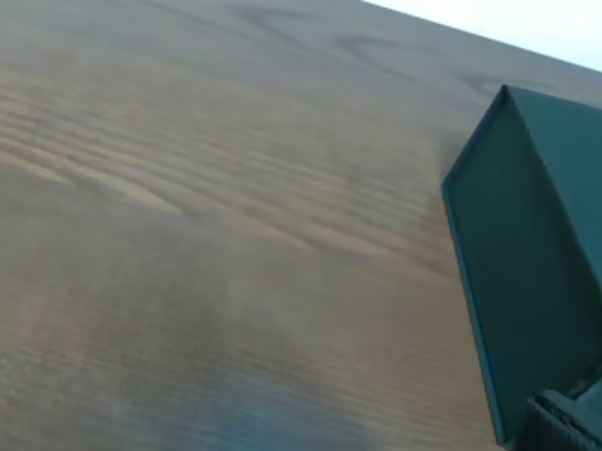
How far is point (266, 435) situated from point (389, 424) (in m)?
0.057

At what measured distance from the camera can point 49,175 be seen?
30.9 cm

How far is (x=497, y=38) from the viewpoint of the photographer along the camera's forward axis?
2.055ft

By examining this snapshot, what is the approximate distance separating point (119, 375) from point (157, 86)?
215 mm

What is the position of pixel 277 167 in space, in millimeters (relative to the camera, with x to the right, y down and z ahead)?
(-15, -35, 371)

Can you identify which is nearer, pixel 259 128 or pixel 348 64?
pixel 259 128

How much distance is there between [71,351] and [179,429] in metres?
0.056

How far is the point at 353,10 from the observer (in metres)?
0.573

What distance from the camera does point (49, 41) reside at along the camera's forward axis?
39.2 centimetres

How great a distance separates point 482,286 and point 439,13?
0.373 m

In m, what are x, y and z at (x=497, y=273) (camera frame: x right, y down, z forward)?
(0.098, 0.024, 0.320)

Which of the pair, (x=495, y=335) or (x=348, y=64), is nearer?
(x=495, y=335)

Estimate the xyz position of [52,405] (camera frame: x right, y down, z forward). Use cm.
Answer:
(-9.7, 7.0, 22.8)

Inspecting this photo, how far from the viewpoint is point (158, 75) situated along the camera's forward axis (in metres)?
0.402

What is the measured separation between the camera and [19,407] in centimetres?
22.3

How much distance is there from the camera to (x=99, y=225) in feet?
0.973

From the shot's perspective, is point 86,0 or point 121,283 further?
point 86,0

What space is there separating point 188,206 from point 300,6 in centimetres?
29.4

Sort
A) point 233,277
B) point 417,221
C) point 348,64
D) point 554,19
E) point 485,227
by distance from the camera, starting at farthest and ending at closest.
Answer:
point 554,19
point 348,64
point 417,221
point 485,227
point 233,277

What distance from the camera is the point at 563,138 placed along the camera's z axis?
321mm

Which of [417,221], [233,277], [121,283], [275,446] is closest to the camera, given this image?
[275,446]

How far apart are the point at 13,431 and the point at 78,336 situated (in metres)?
0.047

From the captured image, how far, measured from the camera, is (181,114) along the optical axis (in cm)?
37.9
